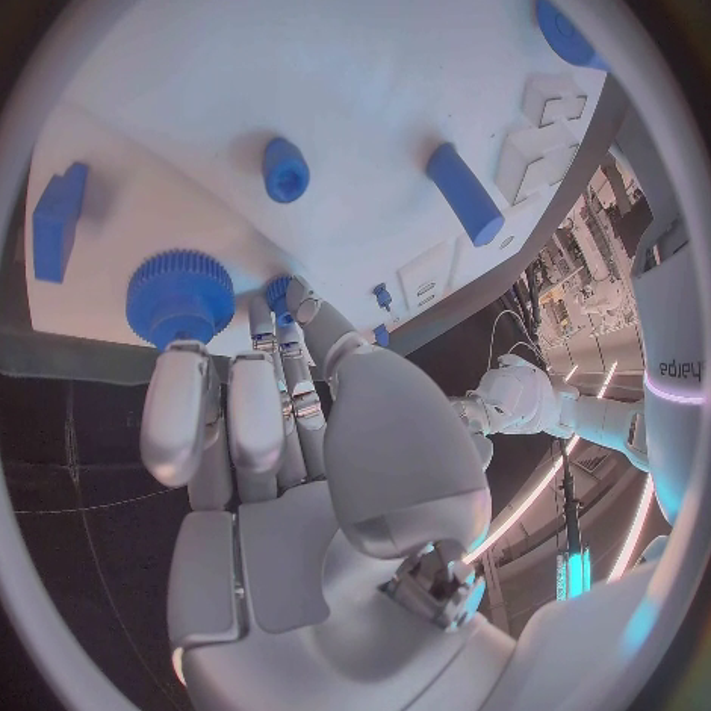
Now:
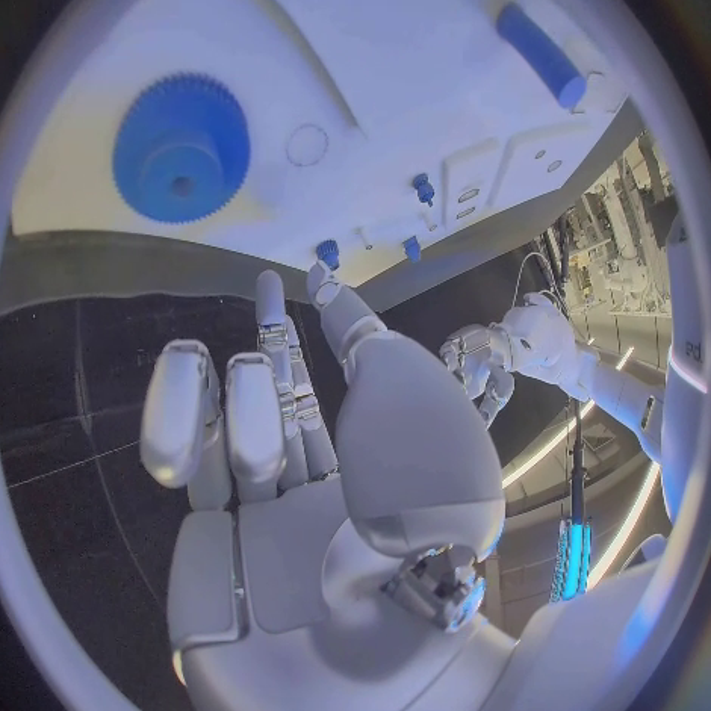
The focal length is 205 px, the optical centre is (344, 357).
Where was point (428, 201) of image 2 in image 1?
[386, 307]
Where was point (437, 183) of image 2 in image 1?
[395, 287]
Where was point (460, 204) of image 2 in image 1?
[420, 296]
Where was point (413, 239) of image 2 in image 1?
[382, 326]
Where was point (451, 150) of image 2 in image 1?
[403, 262]
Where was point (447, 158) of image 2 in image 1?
[400, 268]
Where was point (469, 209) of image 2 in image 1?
[429, 297]
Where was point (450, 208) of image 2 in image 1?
[410, 300]
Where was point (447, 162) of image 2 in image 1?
[400, 272]
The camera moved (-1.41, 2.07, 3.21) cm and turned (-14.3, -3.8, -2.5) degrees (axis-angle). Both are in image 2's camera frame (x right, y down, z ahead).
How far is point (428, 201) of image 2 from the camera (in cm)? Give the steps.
In image 1: (386, 307)
Lens distortion: too large to triangulate
Depth: about 14.0 cm
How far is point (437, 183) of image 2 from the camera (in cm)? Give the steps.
In image 1: (395, 287)
Lens distortion: too large to triangulate
Depth: about 14.8 cm
